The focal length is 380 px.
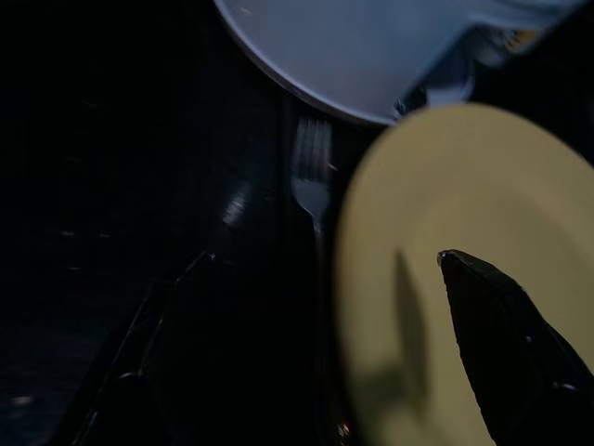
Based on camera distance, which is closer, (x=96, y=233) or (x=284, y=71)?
(x=96, y=233)

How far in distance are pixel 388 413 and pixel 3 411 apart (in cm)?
12.8

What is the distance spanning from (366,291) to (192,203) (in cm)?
10.2

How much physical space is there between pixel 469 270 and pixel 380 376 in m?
0.046

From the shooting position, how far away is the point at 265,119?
8.80 inches

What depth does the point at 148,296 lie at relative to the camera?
0.079 meters

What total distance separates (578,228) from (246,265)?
0.623 feet

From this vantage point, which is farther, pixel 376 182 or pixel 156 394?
pixel 376 182

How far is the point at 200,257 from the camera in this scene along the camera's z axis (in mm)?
97

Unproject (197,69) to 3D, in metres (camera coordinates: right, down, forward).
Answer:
(-0.061, -0.090, 0.223)

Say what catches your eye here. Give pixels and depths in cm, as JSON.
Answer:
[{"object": "fork", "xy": [313, 181], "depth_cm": 21.5}]

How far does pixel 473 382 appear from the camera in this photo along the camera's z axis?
0.083 m

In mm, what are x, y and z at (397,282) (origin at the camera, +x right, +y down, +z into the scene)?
(36, 23, 137)

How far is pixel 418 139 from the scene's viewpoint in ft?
0.551

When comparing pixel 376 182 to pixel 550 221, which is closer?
pixel 376 182

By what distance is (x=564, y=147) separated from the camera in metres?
0.217

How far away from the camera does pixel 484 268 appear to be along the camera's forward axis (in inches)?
3.57

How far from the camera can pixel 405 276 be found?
0.466 ft
